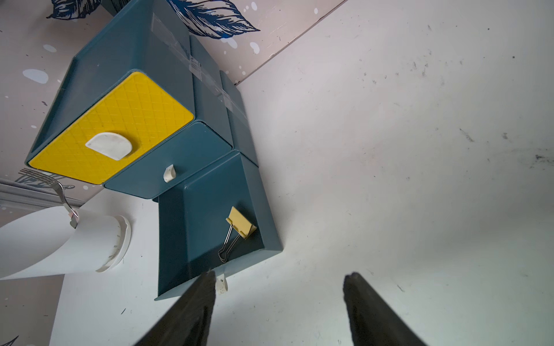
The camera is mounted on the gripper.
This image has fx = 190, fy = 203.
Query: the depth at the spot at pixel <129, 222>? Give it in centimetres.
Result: 47.5cm from the camera.
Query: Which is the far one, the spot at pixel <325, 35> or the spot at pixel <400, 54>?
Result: The spot at pixel <325, 35> is deeper.
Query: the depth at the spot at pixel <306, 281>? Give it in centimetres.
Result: 26.1cm from the camera.
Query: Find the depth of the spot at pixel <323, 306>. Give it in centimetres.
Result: Close to 24.3cm.
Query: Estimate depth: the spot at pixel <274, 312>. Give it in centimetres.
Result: Its depth is about 26.4cm.
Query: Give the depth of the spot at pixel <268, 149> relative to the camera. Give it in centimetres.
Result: Its depth is about 37.2cm.
